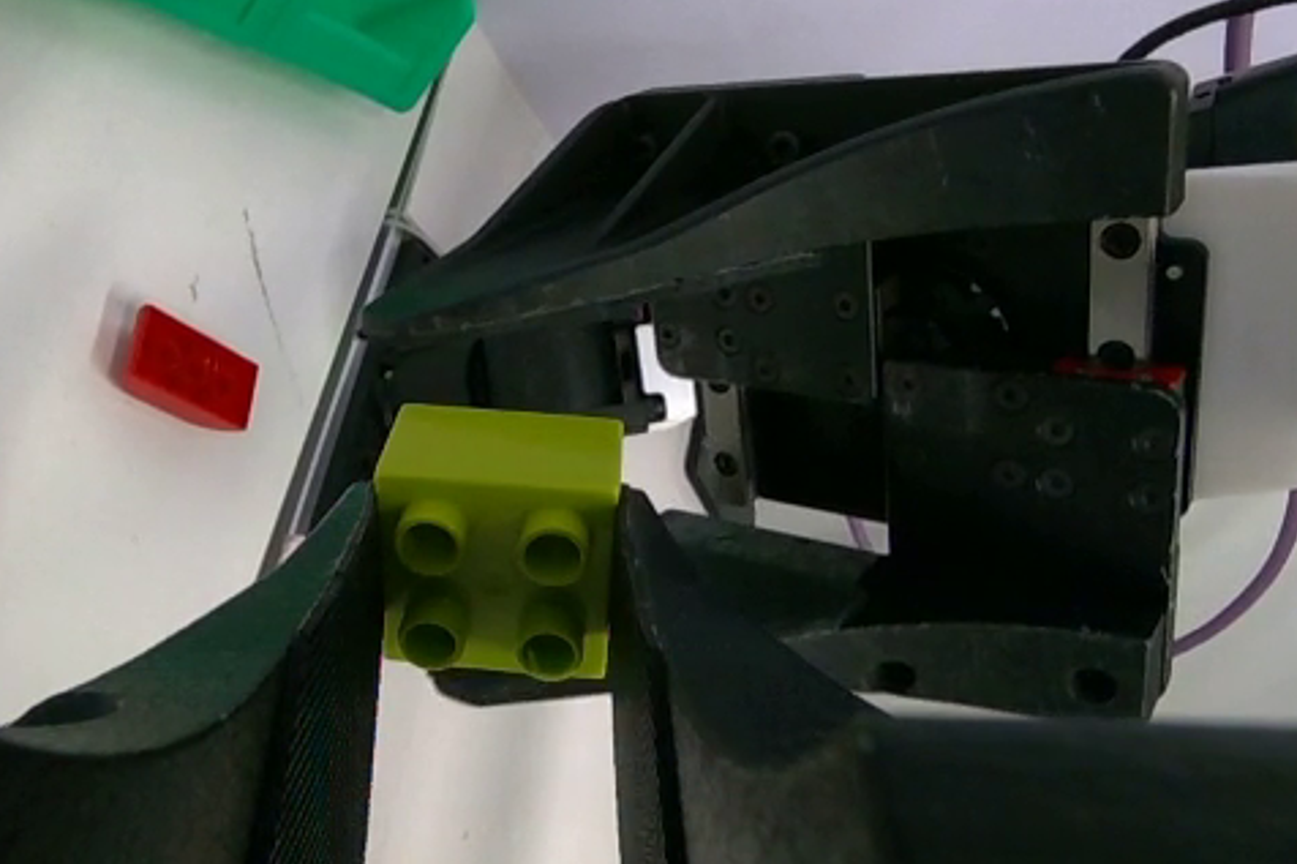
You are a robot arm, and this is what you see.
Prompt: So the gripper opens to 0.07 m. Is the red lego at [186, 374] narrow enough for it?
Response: yes

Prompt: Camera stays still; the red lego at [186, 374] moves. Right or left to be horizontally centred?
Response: right

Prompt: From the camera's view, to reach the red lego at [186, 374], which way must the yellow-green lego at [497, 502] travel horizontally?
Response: left

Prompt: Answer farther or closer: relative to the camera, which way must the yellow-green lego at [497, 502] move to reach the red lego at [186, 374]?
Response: farther

